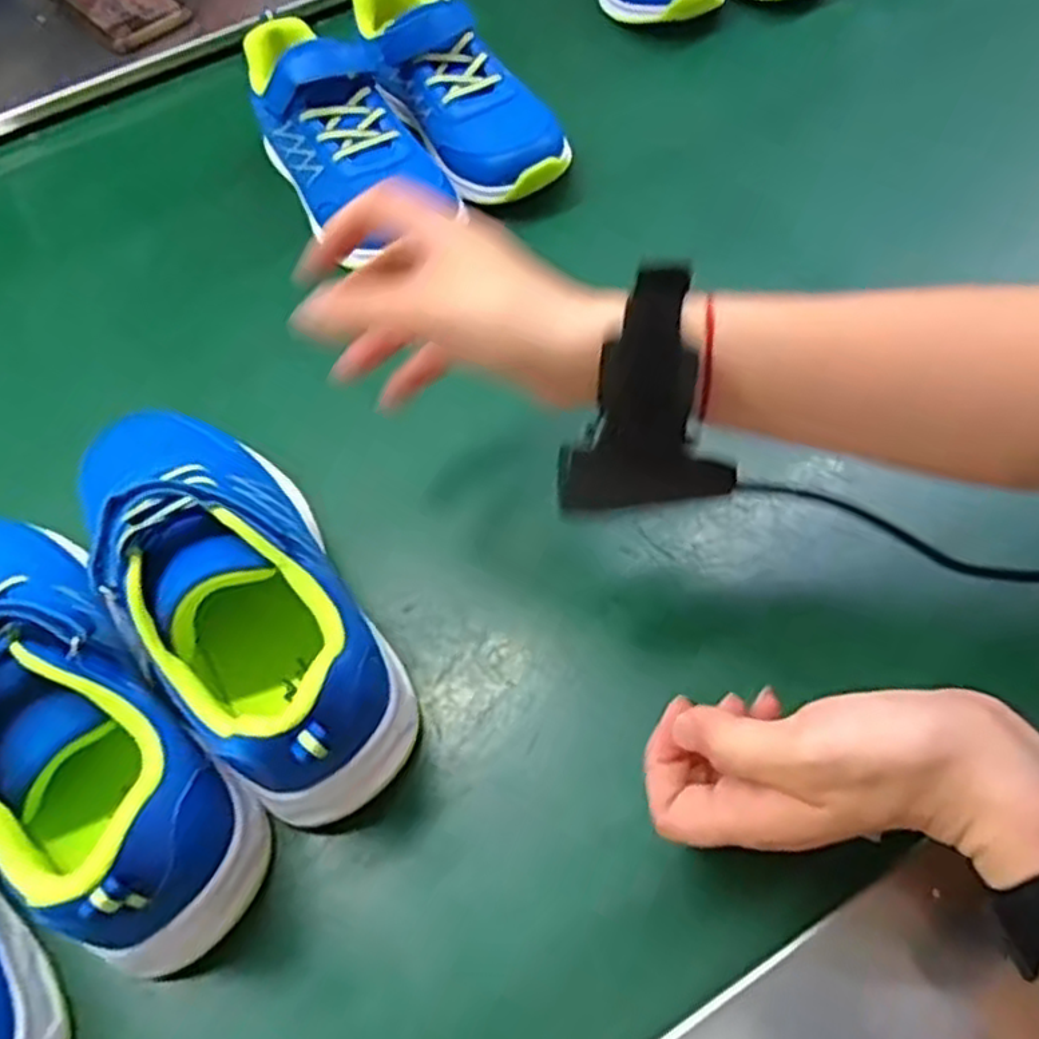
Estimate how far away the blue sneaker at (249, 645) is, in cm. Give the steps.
Opposite edges: (124, 417), (358, 812)
True size across the line of sight ≈ 20.6 cm
Size in the image = √((358 - 124)² + (812 - 417)²) = 459 px
Focal length ≈ 850 px
Distance = focal length · true size / size in the image = 850 · 20.6 / 459 = 38.1 cm
